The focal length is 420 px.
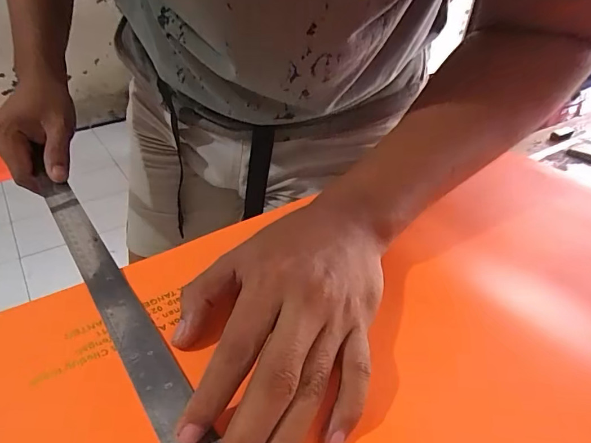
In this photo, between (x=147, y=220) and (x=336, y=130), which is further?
(x=147, y=220)

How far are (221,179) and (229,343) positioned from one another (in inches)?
14.91

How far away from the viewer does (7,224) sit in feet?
6.767

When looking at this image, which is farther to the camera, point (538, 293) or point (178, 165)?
point (178, 165)

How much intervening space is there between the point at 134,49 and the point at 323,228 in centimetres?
40.5

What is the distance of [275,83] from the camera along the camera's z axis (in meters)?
0.362

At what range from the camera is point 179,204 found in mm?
578

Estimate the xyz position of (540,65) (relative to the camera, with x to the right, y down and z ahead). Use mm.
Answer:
(165, -105, 344)

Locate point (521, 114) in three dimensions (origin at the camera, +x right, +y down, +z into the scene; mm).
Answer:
(155, -72, 342)

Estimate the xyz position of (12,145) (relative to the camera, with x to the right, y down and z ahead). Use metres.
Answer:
(-0.269, -0.072, 0.375)

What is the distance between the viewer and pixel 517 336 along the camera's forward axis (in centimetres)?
27.7

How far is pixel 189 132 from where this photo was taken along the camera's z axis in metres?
0.523

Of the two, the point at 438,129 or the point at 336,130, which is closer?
the point at 438,129

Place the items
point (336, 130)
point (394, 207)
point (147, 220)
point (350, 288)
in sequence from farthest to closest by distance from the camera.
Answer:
point (147, 220) → point (336, 130) → point (394, 207) → point (350, 288)

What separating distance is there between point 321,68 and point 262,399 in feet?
0.844

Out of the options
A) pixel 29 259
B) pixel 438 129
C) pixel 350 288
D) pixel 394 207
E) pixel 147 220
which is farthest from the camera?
pixel 29 259

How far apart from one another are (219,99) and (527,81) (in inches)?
10.08

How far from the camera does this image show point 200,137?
526mm

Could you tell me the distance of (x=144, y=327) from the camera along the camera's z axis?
0.241 meters

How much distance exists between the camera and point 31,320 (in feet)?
0.767

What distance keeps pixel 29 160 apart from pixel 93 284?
199 millimetres

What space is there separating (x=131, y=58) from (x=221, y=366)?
47.6 centimetres

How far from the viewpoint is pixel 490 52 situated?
1.143 feet
